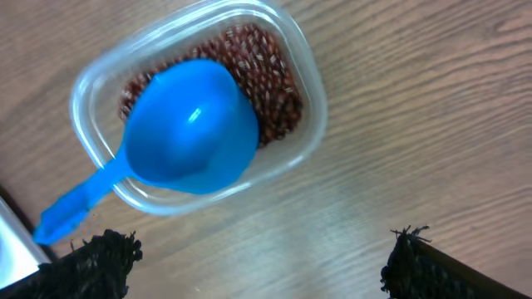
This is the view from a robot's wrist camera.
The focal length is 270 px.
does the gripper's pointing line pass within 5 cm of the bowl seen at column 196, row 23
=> no
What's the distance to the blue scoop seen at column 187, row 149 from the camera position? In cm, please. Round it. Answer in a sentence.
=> The blue scoop seen at column 187, row 149 has a depth from the camera of 20 cm.
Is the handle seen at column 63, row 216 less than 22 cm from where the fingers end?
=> yes
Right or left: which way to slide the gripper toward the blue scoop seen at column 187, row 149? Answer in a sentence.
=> The blue scoop seen at column 187, row 149 is positioned to the gripper's left.
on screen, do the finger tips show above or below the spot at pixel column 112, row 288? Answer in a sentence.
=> The finger tips appear above the spot at pixel column 112, row 288 in the photo.
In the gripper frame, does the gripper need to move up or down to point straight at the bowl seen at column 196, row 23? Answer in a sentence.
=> For pointing at the bowl seen at column 196, row 23, the required vertical shift in the gripper's frame is up.
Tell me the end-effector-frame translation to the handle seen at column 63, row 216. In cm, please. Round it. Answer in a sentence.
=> In the end effector's own frame, reaching the handle seen at column 63, row 216 takes a move of 13 cm to the left, 4 cm down and 7 cm forward.
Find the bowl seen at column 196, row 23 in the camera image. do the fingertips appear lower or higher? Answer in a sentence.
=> In the camera image, the fingertips appear lower than the bowl seen at column 196, row 23.
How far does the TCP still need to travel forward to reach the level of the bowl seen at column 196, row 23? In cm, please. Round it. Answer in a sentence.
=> Along the tool axis, the bowl seen at column 196, row 23 sits beyond the tool tip by 11 cm.
